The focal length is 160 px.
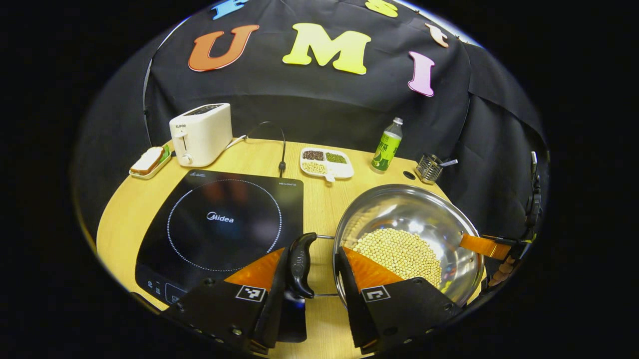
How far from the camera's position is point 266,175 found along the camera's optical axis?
1.185 feet

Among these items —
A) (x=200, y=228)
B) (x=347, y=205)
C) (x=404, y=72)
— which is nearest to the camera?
(x=200, y=228)

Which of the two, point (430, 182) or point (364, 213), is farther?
point (430, 182)

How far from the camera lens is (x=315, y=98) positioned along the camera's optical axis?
52.5 cm

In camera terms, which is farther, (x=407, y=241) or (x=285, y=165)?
(x=285, y=165)

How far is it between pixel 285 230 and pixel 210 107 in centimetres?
43.1

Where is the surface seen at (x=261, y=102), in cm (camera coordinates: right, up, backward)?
(-22.0, 34.2, -50.6)

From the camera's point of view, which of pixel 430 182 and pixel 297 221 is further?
pixel 430 182

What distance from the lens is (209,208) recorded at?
20.8 centimetres

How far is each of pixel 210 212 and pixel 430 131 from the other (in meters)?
0.91

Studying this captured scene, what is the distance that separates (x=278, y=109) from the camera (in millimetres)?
536

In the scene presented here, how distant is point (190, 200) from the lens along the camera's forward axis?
0.675 feet

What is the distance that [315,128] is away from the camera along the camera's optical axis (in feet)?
1.98

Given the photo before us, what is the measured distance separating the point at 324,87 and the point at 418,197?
0.54 metres

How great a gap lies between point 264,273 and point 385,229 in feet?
0.61

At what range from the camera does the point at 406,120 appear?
601mm

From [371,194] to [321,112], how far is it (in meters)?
0.49

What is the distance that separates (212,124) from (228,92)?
0.27 m

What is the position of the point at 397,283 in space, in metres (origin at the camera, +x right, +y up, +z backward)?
(0.044, -0.065, -0.065)

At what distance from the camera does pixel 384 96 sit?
1.733 feet

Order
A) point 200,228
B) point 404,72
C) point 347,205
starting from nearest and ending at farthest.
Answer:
point 200,228 → point 347,205 → point 404,72

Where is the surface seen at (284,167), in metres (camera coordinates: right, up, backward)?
(-0.085, 0.041, -0.383)

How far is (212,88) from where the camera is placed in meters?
0.41
